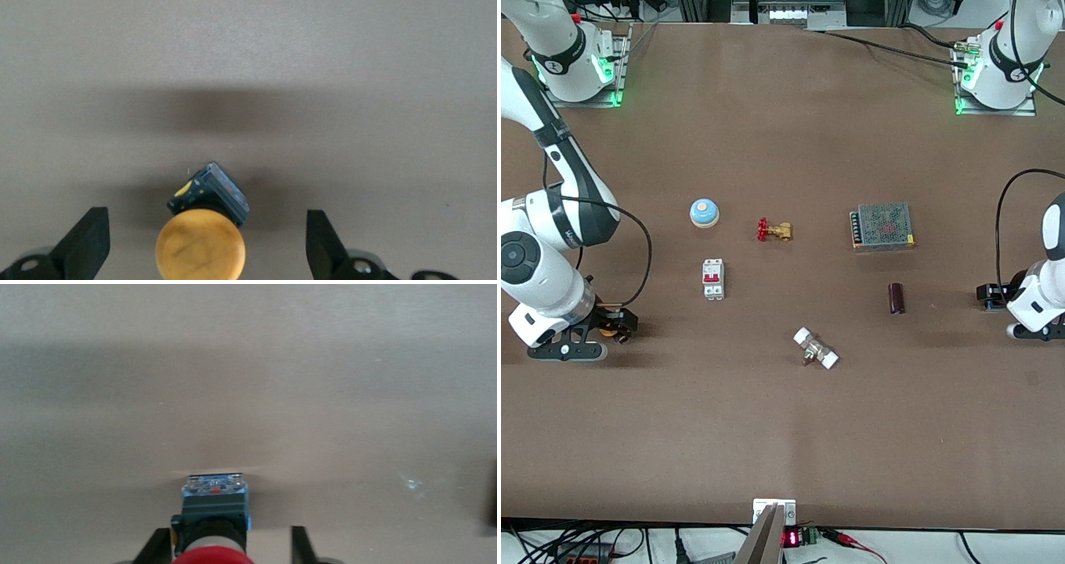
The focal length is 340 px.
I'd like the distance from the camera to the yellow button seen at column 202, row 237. 6 inches
